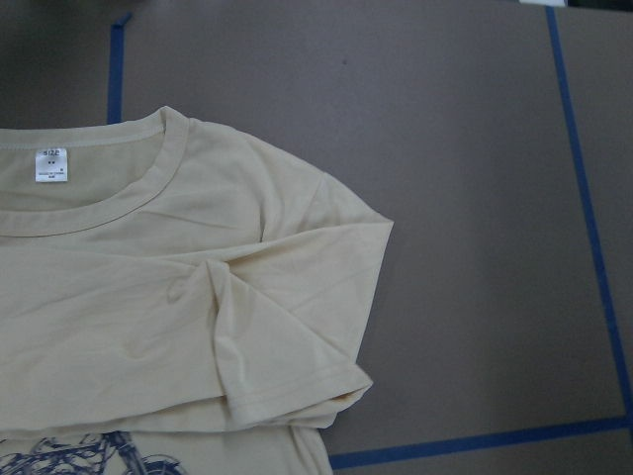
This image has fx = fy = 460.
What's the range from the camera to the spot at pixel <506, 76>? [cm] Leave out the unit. 43
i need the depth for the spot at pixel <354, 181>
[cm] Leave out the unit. 38
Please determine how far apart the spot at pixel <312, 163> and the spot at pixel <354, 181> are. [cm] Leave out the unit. 4
